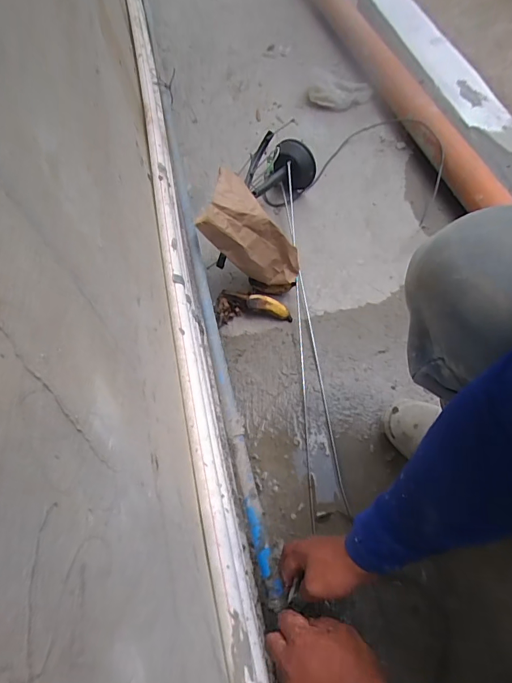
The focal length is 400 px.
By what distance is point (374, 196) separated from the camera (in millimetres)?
1001

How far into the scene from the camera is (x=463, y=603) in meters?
0.605

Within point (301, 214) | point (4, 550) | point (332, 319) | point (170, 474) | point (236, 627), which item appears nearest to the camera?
point (4, 550)

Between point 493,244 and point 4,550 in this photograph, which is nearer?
point 4,550

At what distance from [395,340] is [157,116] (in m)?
0.642

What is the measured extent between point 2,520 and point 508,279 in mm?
387

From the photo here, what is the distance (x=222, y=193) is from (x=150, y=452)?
0.516 meters

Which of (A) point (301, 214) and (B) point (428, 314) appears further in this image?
(A) point (301, 214)

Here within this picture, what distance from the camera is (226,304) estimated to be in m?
0.815

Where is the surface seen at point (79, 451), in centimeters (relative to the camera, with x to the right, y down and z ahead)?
(-7.0, 4.4, 15.8)

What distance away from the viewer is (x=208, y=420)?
493 millimetres

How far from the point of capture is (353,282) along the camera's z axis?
34.11 inches

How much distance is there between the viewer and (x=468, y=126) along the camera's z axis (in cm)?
109.1

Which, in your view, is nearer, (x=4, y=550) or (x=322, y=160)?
(x=4, y=550)

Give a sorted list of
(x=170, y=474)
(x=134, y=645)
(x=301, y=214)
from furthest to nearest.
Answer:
(x=301, y=214) → (x=170, y=474) → (x=134, y=645)

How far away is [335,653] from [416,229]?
85.2 centimetres

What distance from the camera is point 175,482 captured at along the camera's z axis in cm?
34.9

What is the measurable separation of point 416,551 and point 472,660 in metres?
0.317

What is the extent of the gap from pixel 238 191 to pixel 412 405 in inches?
18.83

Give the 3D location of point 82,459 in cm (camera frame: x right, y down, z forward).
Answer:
(-7.0, 4.8, 16.1)

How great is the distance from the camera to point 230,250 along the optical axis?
0.717 metres

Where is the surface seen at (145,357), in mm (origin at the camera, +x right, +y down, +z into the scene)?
(-98, 14, 352)

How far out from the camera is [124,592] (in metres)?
0.174
